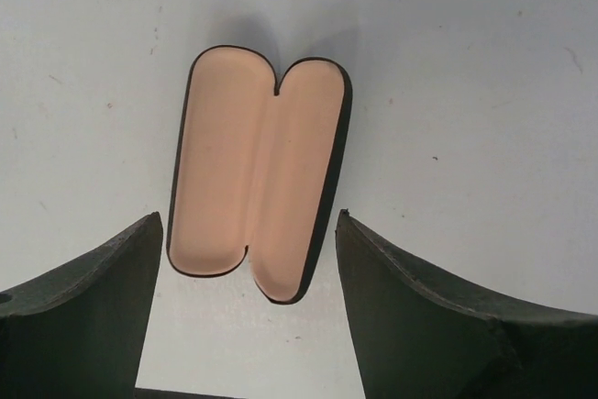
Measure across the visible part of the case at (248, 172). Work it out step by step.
Real size ≈ 10.2 cm
Edges: (176, 161), (336, 186)
Size in pixels = sqrt((336 - 176)^2 + (186 - 161)^2) = 162 px
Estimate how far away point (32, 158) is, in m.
0.350
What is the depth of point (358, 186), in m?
0.271
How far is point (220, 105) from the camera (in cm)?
25.6
